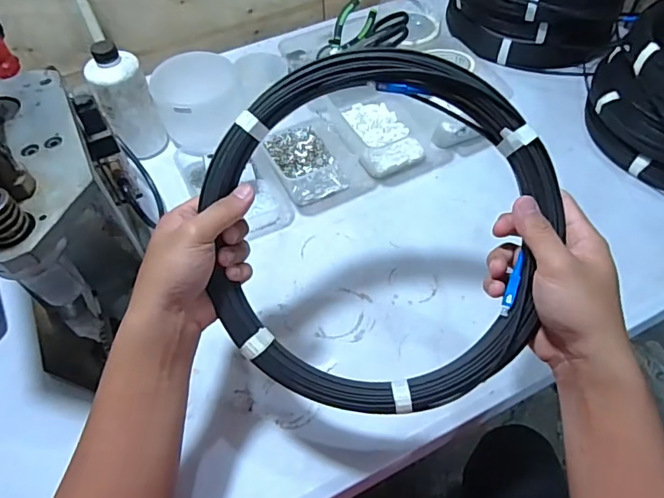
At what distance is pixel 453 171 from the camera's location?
692mm

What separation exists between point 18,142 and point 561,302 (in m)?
0.465

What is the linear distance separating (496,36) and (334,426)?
673mm

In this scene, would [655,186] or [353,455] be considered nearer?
[353,455]

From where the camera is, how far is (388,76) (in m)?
0.386

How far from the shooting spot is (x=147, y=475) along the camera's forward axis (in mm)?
355

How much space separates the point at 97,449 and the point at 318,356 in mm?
241

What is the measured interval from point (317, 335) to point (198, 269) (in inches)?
8.64

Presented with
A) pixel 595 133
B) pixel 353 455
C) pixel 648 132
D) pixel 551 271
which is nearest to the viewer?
pixel 551 271

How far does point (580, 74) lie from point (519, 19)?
132mm

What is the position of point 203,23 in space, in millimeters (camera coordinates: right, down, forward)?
(-252, -442, 958)

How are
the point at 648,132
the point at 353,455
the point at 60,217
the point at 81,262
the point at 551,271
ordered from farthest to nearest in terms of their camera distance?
the point at 648,132
the point at 81,262
the point at 353,455
the point at 60,217
the point at 551,271

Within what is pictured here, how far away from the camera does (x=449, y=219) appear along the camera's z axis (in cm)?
63.9

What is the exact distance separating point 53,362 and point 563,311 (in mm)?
505

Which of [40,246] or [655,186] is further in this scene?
[655,186]

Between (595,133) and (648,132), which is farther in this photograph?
(595,133)

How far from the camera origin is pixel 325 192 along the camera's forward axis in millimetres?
677

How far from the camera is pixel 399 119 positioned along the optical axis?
2.437 feet

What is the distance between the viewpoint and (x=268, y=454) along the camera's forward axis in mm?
471

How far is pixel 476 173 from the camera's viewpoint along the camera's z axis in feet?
2.235

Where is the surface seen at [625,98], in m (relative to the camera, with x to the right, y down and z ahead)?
(0.380, -0.195, 0.634)

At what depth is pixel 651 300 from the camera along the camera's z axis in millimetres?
556

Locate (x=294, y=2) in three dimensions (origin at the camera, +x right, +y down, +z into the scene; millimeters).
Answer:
(-79, -514, 1021)
